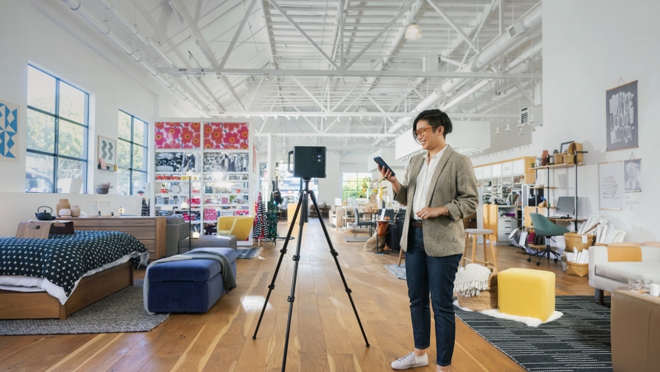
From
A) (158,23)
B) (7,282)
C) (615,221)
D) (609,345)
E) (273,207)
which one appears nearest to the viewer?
(609,345)

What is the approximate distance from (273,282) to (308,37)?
6.99 metres

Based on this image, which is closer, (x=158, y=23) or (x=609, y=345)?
(x=609, y=345)

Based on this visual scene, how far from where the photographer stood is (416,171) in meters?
2.33

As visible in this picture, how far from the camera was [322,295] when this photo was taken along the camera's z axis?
4309 mm

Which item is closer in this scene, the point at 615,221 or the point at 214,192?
the point at 615,221

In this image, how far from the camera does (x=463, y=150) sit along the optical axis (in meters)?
15.8

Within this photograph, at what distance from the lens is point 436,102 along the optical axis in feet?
42.5

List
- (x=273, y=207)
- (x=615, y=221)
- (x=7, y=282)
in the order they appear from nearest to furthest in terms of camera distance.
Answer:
(x=7, y=282) < (x=615, y=221) < (x=273, y=207)

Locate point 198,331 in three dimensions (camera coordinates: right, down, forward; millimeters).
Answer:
(-1112, 1223, 3105)

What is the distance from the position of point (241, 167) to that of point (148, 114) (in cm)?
401

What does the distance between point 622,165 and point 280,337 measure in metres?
5.25

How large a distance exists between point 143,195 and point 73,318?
24.7 ft

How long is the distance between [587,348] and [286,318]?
96.6 inches

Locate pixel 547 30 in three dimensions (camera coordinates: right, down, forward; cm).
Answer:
(401, -286, 679)

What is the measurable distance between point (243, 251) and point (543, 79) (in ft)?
22.7

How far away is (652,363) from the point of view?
1984 mm

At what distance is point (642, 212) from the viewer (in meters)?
4.89

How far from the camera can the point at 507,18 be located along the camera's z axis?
9.12 m

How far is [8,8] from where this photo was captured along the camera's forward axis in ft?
17.3

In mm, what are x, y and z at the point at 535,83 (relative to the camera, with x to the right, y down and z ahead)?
(6144, -3060, 10977)

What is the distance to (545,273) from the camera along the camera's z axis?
3471mm
